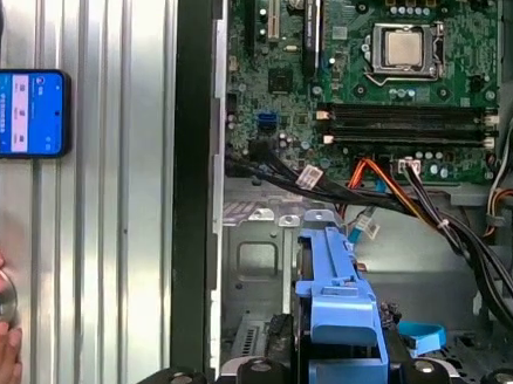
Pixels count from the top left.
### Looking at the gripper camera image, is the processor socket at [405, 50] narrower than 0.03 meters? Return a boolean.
False

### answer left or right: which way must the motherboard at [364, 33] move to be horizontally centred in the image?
Left.

